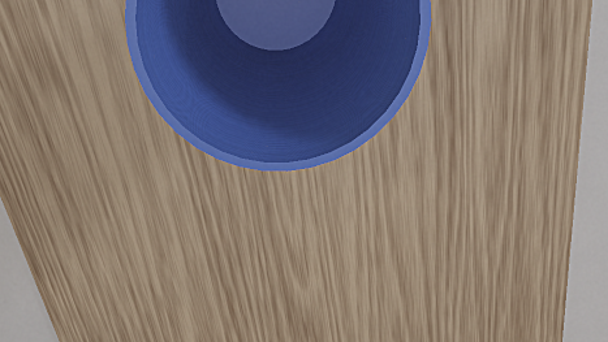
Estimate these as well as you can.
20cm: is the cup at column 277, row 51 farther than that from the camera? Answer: yes
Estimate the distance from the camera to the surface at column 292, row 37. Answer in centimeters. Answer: 26.5cm
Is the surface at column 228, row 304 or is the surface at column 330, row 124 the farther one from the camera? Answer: the surface at column 228, row 304
